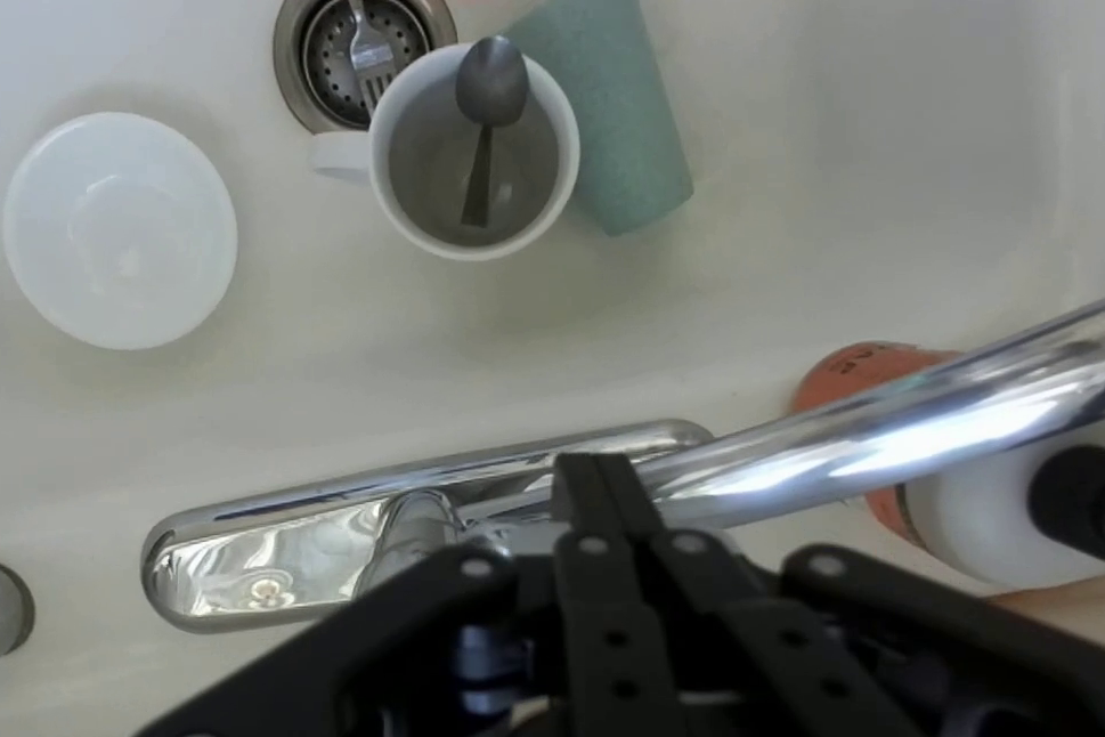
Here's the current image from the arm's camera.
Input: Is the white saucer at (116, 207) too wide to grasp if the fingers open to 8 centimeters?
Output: yep
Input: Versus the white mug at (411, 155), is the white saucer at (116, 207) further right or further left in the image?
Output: left
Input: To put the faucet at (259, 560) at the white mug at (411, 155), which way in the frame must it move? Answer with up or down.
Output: up
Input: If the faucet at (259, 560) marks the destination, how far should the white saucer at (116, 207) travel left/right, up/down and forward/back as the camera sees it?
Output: right by 12.0 centimeters / down by 18.9 centimeters / back by 14.9 centimeters
